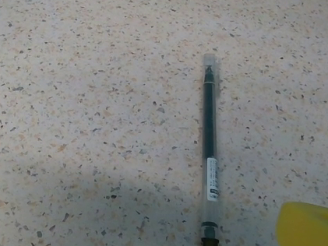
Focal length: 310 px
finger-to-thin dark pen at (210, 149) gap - 11.1 centimetres
